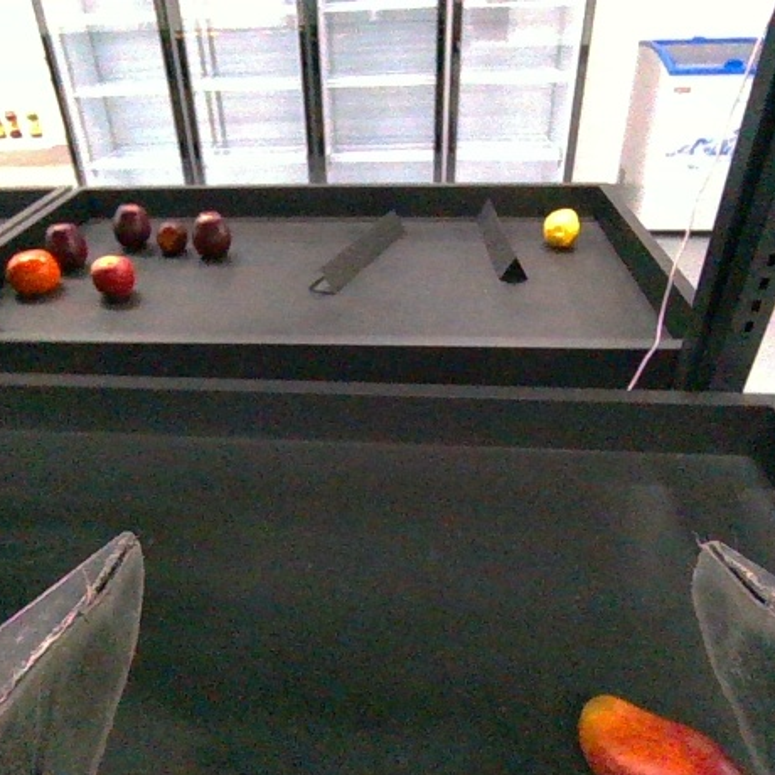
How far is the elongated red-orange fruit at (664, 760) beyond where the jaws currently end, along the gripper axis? 19.2 cm
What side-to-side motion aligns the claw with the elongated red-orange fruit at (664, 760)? right: 19.2 cm
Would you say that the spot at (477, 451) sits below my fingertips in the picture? no
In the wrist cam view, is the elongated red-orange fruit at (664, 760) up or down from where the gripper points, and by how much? down: 35.3 cm
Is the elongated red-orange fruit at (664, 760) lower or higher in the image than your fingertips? lower
